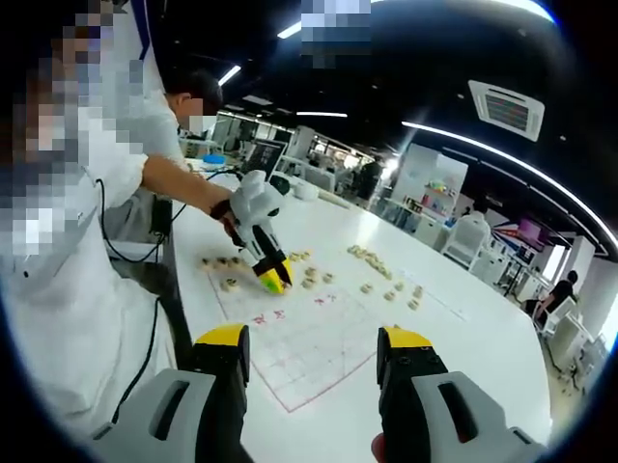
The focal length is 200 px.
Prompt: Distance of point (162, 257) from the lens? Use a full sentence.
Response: The z-distance from the camera to point (162, 257) is 16.5 in.

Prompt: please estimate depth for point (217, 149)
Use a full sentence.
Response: Point (217, 149) has a depth from the camera of 182.4 in.

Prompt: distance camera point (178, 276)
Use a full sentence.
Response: The camera sees point (178, 276) at a depth of 11.6 in.

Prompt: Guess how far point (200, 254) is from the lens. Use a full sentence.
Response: By my estimate, point (200, 254) is 14.8 in from the camera.

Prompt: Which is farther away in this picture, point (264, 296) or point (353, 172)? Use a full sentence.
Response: In terms of distance to the camera, between point (264, 296) and point (353, 172) the larger belongs to point (353, 172).

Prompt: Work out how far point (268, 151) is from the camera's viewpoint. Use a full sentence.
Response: The camera sees point (268, 151) at a depth of 35.9 in.

